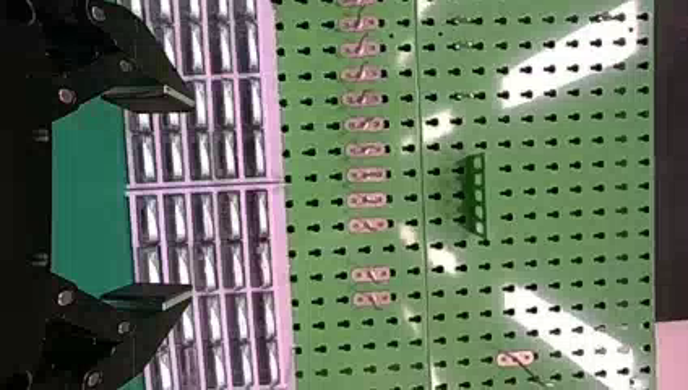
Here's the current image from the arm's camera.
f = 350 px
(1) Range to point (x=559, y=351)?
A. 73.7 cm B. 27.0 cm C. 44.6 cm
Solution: A.
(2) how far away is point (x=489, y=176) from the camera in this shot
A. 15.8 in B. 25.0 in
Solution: B.
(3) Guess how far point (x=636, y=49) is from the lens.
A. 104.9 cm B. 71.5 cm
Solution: B.
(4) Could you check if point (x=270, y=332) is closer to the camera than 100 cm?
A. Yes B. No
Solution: A.
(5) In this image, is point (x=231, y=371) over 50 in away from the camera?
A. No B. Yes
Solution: A.
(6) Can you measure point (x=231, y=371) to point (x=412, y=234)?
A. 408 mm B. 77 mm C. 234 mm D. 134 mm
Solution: A.
